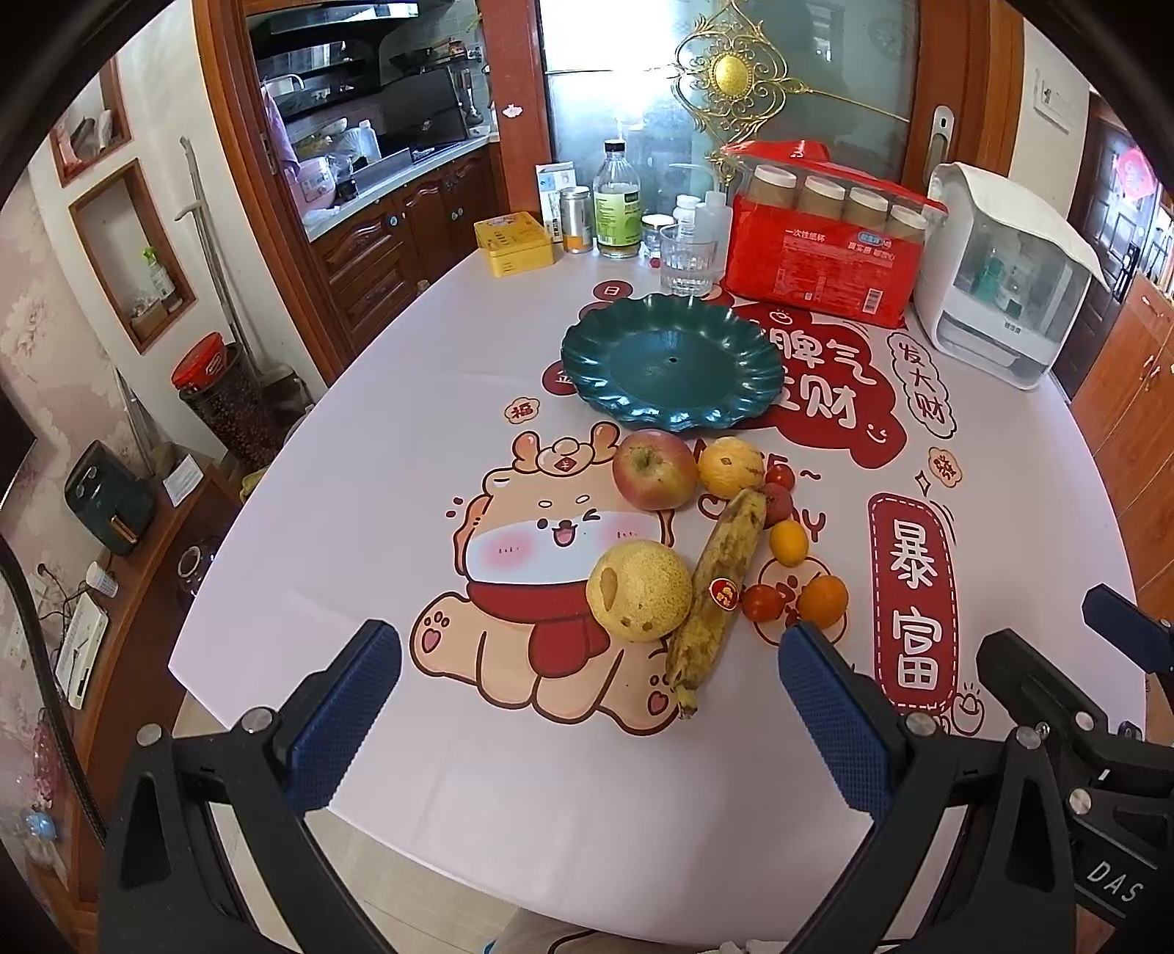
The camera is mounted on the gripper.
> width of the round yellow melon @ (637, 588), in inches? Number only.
2.7
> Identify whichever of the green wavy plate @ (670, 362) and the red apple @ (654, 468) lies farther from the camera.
green wavy plate
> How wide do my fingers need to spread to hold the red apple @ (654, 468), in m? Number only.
0.065
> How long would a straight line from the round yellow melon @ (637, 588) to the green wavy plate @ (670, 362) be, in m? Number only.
0.299
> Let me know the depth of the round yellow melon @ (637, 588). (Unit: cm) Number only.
26.2
